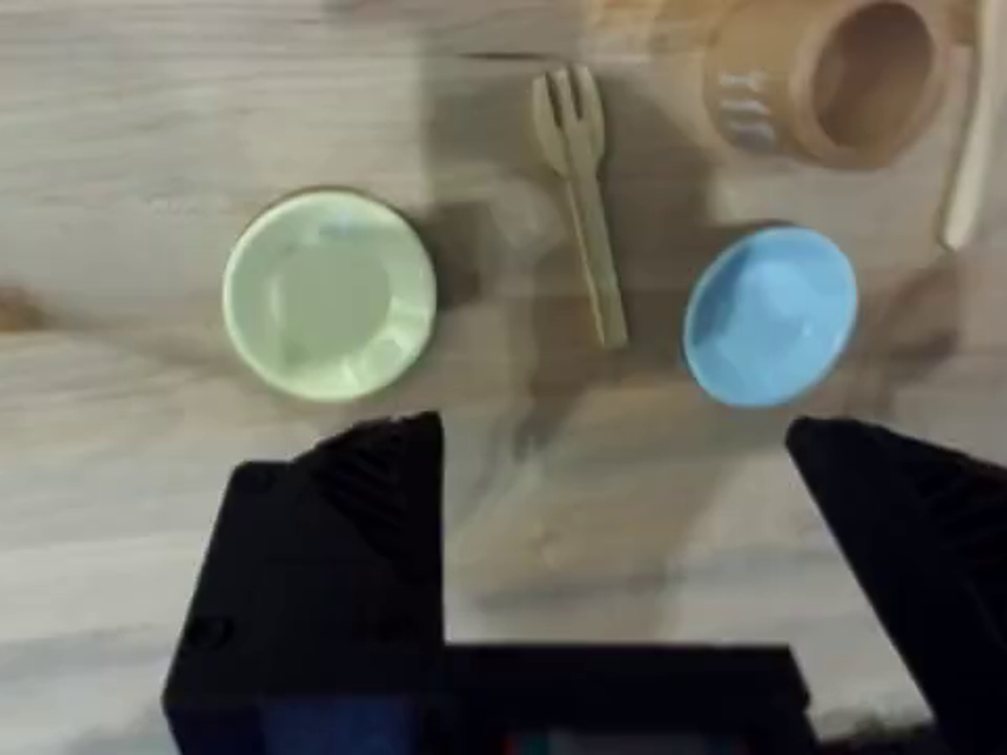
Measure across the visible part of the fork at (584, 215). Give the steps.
True span: about 11.3 cm
Endpoints: (560, 67), (606, 347)
Apparent span = sqrt((606 - 560)^2 + (347 - 67)^2) = 284 px
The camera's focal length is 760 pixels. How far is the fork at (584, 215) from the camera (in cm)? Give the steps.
Depth = focal length * true span / apparent span = 760 * 11.3 / 284 = 30.2 cm
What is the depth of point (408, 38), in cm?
26.7
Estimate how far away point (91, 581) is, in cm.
32.3
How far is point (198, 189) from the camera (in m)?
0.273
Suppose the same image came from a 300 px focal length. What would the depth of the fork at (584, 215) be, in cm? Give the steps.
Depth = focal length * true span / apparent span = 300 * 11.3 / 284 = 11.9 cm
